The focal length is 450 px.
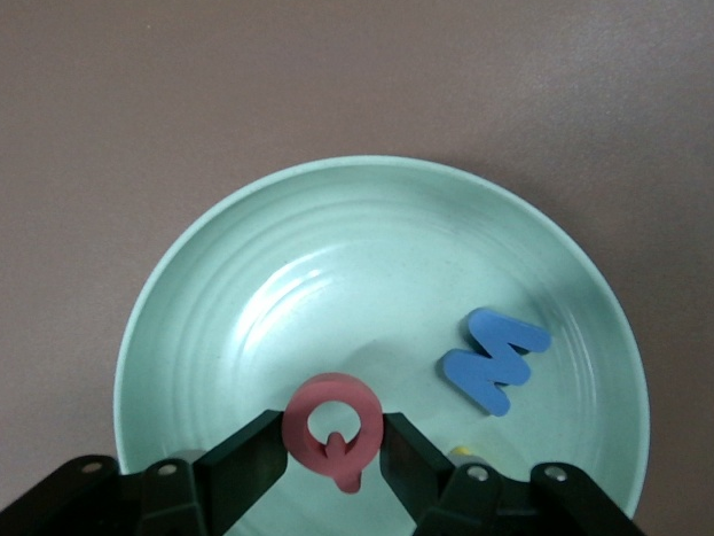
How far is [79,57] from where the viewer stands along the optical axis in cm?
19.4

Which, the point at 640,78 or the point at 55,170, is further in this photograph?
the point at 55,170

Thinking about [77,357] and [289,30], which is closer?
[289,30]

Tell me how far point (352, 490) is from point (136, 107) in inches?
7.00

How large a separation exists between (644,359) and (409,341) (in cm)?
9.6

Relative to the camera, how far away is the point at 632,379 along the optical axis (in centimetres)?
15.3

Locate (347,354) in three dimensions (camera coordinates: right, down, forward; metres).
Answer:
(-0.004, 0.036, 0.187)

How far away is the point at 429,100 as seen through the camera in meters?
0.180

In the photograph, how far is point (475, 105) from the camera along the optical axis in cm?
17.8

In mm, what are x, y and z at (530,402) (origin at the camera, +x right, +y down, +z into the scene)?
(71, 55, 179)

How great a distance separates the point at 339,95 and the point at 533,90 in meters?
0.078

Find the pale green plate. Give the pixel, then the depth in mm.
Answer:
(222, 289), 186 mm

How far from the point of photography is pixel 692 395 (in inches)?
6.99

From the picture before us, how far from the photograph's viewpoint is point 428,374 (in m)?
0.184

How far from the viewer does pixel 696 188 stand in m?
0.172

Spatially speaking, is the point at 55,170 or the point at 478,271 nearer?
the point at 478,271

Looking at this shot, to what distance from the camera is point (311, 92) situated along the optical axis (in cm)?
18.5
